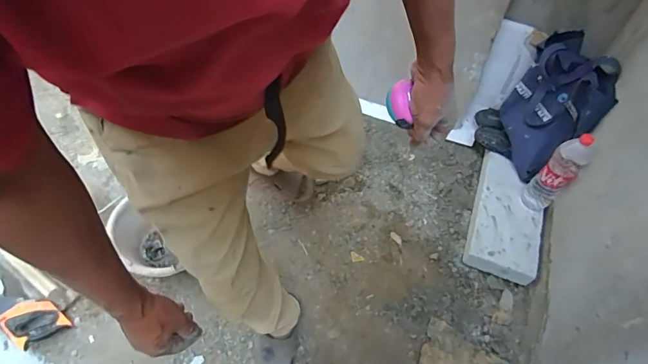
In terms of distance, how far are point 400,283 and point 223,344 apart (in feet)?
1.69

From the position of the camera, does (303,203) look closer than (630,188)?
No

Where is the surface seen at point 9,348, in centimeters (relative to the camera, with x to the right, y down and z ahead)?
(-80.6, 42.9, 103.7)

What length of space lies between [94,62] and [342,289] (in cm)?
100.2

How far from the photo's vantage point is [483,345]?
1093 mm

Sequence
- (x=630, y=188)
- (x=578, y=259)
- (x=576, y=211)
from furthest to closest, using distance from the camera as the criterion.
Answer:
(x=576, y=211) → (x=578, y=259) → (x=630, y=188)

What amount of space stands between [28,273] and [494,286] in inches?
51.51

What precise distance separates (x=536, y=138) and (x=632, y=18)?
1.246ft

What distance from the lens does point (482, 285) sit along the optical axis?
47.39 inches

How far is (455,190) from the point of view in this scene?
1.36 m

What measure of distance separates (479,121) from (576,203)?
45.9 cm

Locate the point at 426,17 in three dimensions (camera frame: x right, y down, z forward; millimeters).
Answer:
(119, -191, 467)

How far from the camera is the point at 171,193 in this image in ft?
1.87

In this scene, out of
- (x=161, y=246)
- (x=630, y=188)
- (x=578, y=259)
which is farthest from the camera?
(x=161, y=246)

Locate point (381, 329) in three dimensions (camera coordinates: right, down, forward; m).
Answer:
(0.158, 0.405, 1.105)

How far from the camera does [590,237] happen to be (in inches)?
36.28

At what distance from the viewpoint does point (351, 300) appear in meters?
1.14

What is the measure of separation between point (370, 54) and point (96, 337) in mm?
1183

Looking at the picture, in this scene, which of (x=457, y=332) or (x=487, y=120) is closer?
(x=457, y=332)

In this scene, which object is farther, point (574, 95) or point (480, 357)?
point (574, 95)

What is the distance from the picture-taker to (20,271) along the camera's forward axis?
3.581ft

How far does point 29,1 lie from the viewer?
195 millimetres

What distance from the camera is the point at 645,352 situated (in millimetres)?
640
